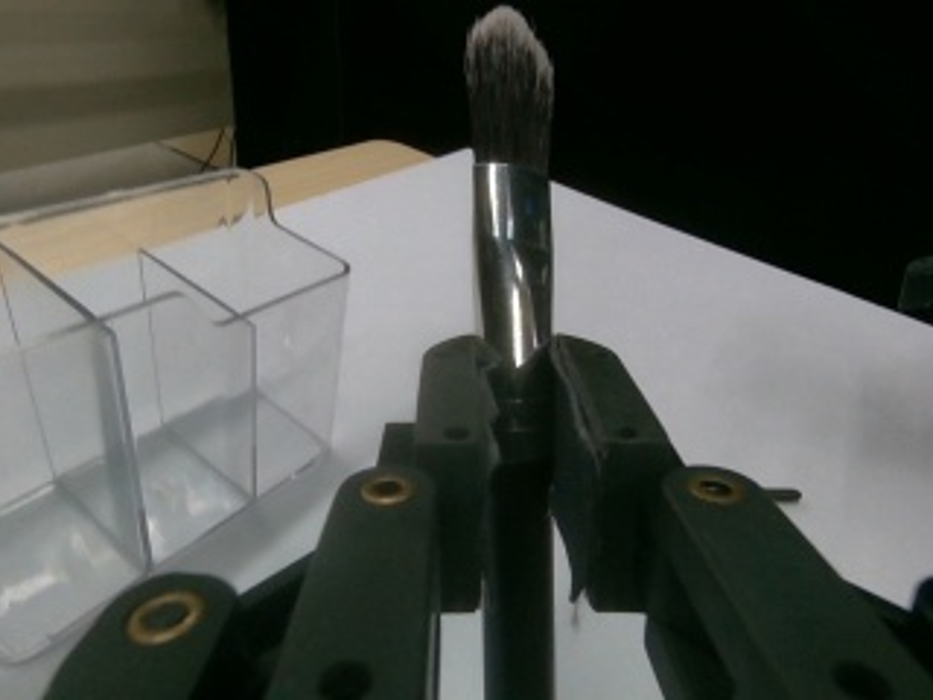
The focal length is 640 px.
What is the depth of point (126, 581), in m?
0.195
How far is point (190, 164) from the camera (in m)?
1.922
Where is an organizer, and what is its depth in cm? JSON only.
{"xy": [88, 409], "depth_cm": 15.2}
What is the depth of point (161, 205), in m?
0.210
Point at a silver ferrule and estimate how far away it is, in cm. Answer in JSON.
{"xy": [511, 237], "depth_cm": 8.7}
